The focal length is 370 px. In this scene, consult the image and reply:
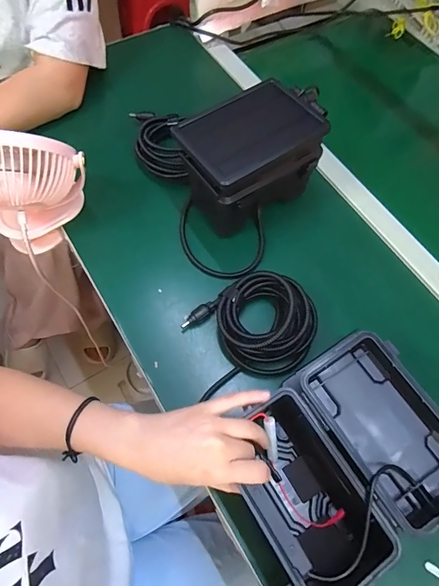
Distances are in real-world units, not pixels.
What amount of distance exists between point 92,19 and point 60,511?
2.299 feet

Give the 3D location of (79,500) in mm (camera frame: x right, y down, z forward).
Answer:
(-156, 231, 415)

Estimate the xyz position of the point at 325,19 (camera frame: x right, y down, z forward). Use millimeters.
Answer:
(237, -608, 828)

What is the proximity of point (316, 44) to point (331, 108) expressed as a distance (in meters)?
0.15

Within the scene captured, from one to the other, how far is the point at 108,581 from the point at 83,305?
73.4cm

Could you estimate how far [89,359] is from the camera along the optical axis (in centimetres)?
114.0

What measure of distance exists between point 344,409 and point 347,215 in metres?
0.29

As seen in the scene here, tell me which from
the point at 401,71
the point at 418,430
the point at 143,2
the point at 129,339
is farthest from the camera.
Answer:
the point at 143,2

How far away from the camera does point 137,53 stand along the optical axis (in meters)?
0.69

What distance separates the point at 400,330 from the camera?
536 millimetres

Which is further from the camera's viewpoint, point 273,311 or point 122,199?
point 122,199

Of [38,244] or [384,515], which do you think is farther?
[38,244]

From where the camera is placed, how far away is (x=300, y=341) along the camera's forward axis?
0.45m

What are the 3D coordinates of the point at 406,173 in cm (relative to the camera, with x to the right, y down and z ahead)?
(47.8, -30.6, 95.1)

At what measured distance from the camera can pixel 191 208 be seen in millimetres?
566

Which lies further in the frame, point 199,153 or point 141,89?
point 141,89

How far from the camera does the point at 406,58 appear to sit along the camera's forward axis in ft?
2.74

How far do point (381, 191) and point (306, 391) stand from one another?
80.3 cm

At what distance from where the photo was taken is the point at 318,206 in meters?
0.55

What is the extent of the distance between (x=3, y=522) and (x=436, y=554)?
424mm

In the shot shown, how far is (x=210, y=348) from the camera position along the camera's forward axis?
18.94 inches

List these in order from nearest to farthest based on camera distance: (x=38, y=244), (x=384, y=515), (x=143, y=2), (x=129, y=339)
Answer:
1. (x=384, y=515)
2. (x=129, y=339)
3. (x=38, y=244)
4. (x=143, y=2)

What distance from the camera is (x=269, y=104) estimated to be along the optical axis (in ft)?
1.54
